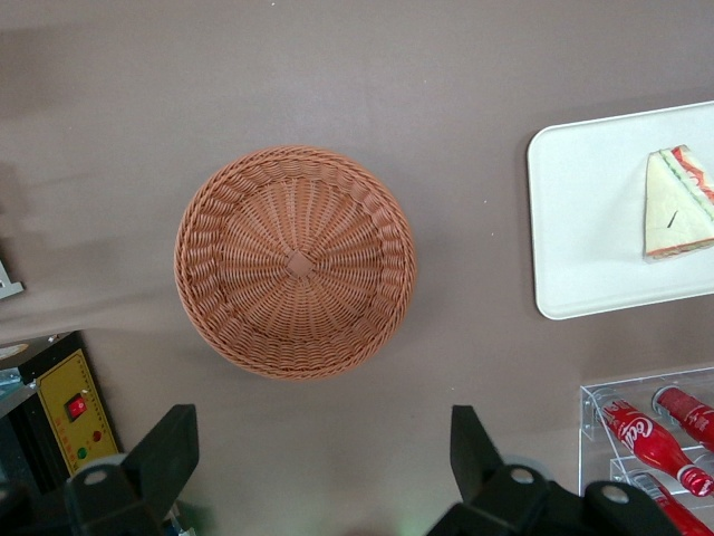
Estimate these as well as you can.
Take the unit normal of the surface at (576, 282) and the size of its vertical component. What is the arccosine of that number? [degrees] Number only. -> 0
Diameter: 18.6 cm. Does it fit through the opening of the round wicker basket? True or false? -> true
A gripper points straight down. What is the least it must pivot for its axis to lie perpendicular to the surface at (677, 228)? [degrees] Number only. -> 79
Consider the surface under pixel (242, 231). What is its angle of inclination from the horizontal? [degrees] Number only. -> 2
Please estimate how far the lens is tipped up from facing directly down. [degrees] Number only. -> 13
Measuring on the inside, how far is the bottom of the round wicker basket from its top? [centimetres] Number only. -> 4.5
